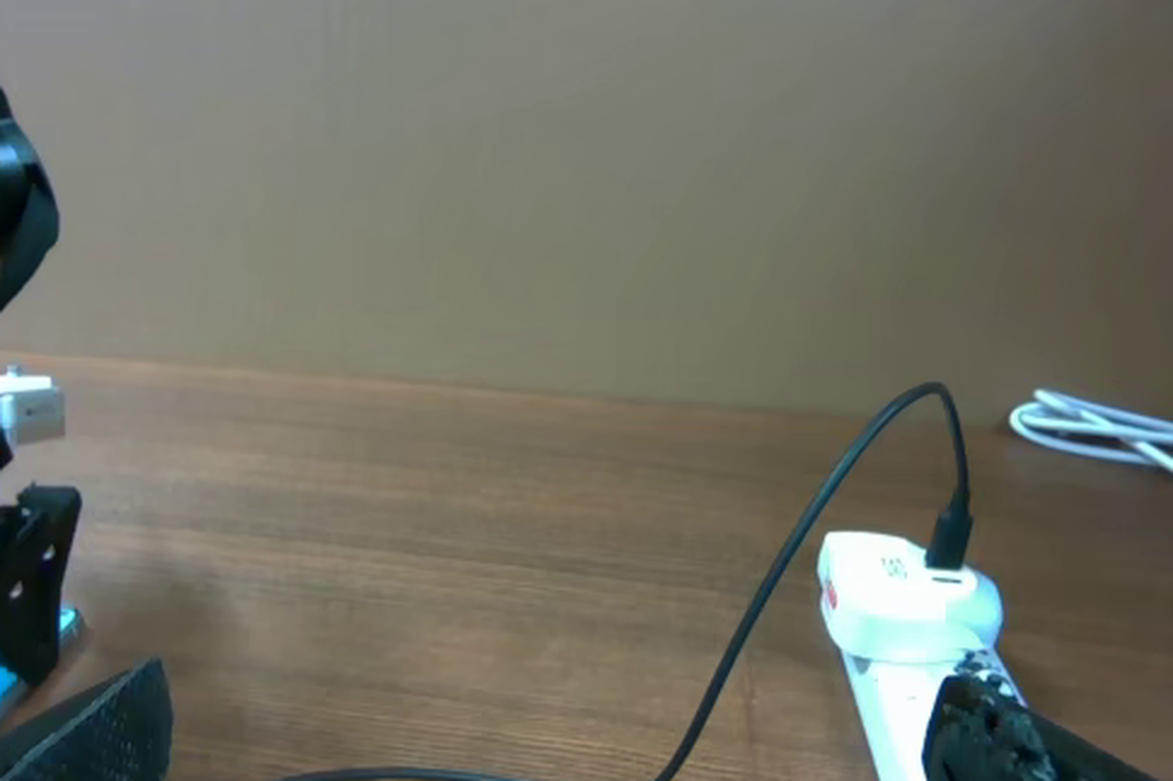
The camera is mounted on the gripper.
How wide is the white adaptor @ (910, 615) where the fingers would close on it? Answer: 0.051 m.
